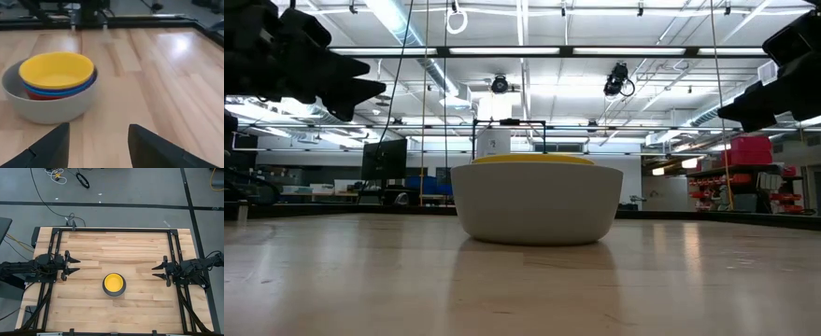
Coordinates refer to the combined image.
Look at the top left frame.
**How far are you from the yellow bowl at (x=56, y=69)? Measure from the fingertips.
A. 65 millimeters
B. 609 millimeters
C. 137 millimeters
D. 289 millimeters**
D.

